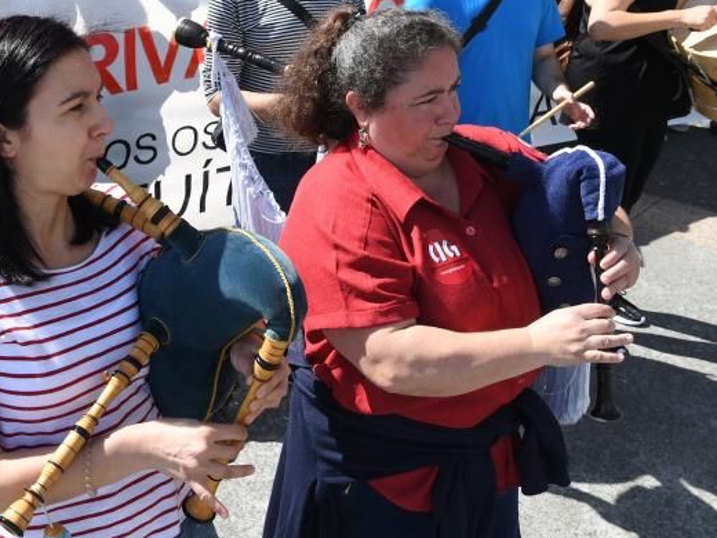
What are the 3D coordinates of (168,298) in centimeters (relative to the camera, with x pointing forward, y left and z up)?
(158, 30, -5)

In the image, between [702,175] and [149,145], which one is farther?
[702,175]

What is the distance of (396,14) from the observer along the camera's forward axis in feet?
7.14

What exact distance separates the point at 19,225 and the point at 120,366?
304 mm

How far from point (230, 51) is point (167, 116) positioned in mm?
1170

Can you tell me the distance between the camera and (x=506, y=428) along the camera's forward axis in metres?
2.27

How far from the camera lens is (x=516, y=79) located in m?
3.67

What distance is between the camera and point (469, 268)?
6.76ft

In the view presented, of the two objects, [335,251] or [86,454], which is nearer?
[86,454]

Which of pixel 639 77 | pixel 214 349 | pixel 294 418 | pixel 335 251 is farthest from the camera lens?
pixel 639 77

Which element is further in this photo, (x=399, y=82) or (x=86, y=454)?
(x=399, y=82)

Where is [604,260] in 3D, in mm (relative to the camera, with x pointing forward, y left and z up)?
(2153, -503, 22)

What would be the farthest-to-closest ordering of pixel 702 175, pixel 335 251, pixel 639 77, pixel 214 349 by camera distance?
pixel 702 175 → pixel 639 77 → pixel 335 251 → pixel 214 349

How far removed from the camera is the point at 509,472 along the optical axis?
7.72 feet

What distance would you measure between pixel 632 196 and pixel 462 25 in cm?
139

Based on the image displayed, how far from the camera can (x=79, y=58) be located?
1591 millimetres

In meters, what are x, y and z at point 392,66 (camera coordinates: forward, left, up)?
(2.08, -0.07, 0.42)

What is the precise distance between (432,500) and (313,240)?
2.09 feet

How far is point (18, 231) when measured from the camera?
1.61 m

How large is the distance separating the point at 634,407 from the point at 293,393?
212cm

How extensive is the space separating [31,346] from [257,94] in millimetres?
2011

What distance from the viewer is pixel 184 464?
1531 millimetres

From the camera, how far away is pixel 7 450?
165 cm
